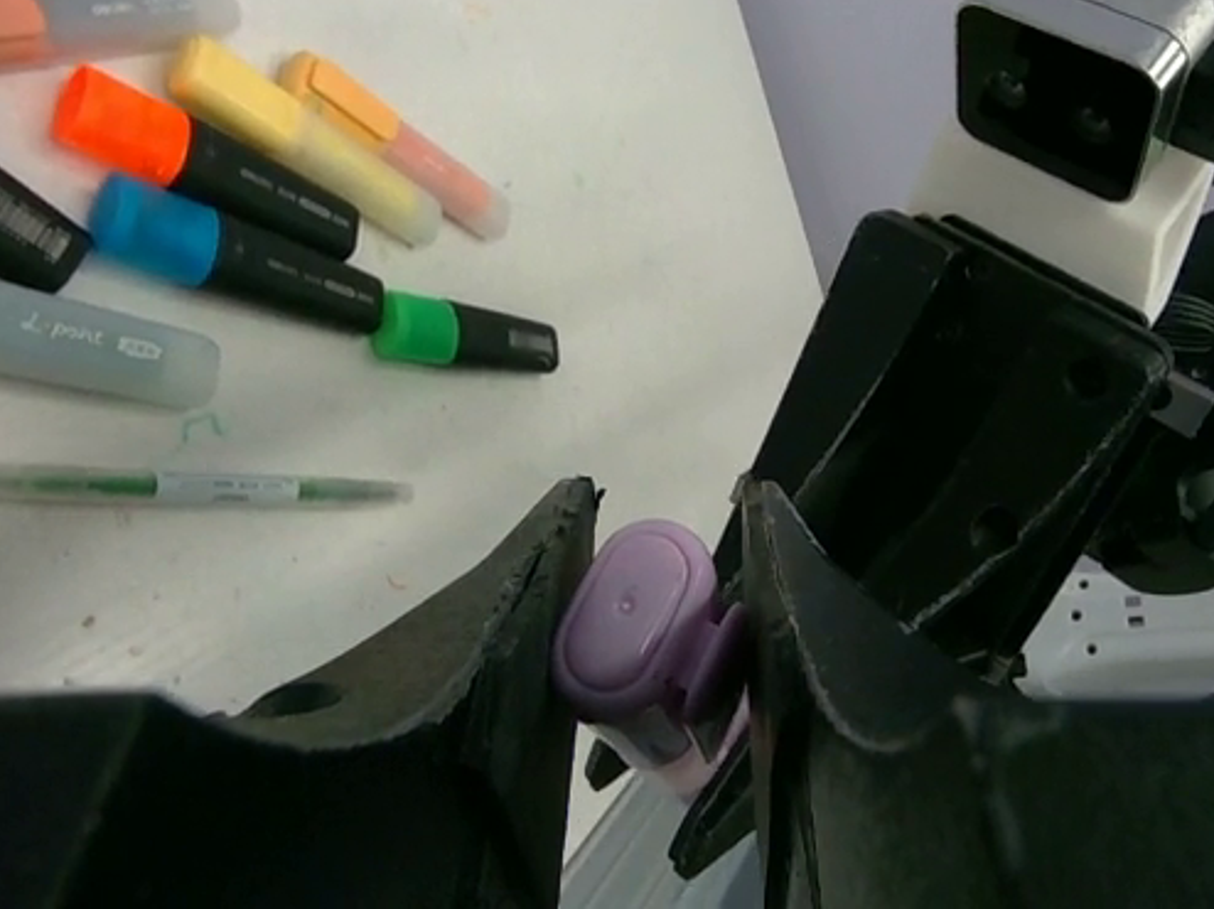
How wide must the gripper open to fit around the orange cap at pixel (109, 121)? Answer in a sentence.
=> It measures about 2.4 cm.
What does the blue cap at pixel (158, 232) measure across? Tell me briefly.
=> Something like 2.4 cm.
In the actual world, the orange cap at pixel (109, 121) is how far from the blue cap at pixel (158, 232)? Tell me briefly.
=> Just about 3.5 cm.
